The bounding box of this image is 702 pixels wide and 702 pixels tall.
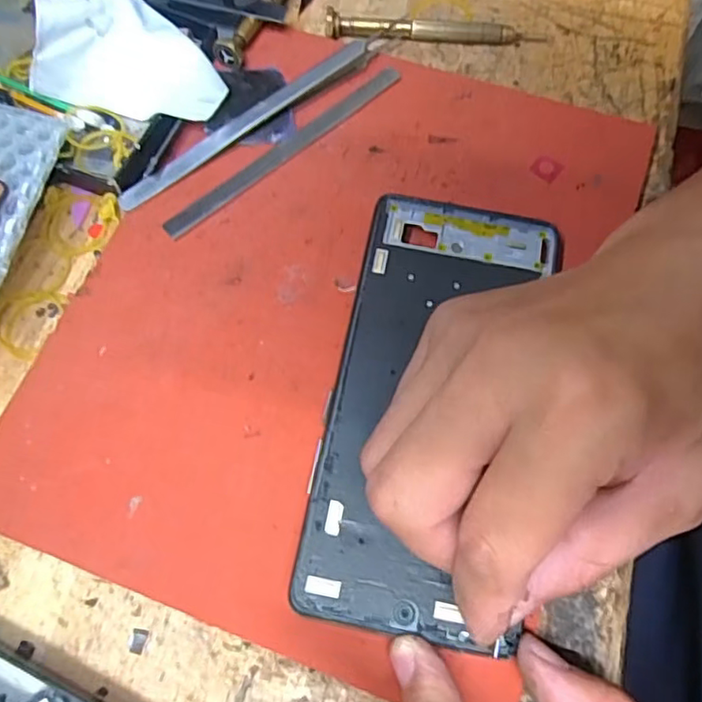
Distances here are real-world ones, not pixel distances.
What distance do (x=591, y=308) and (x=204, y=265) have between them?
5.97 inches

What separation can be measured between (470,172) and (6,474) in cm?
21.4

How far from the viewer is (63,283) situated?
24.9cm

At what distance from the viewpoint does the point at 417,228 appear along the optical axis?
0.802 feet

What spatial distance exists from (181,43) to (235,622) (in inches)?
9.29

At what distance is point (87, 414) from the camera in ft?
0.731

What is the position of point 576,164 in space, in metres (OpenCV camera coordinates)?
(0.097, -0.080, 0.258)

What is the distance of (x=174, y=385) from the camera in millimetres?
227

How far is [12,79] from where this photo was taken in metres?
0.275

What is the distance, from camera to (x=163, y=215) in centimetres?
25.3

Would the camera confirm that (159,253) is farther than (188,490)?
Yes

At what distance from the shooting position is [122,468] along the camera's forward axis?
216 millimetres

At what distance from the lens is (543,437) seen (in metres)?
0.143

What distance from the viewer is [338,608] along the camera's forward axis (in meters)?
0.192

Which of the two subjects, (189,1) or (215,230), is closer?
(215,230)

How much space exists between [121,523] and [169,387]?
50 mm

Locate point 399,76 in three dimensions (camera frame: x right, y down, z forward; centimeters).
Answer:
(2.2, -12.6, 27.6)

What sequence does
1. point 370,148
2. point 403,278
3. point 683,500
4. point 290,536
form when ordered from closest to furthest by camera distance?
point 683,500
point 290,536
point 403,278
point 370,148

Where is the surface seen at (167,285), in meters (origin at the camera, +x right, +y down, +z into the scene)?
(-0.073, -0.026, 0.242)

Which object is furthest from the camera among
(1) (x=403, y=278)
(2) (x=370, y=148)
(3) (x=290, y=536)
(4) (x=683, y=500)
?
(2) (x=370, y=148)

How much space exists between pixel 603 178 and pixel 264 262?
0.148 meters

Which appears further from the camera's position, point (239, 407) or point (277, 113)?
point (277, 113)

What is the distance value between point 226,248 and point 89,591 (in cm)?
13.5
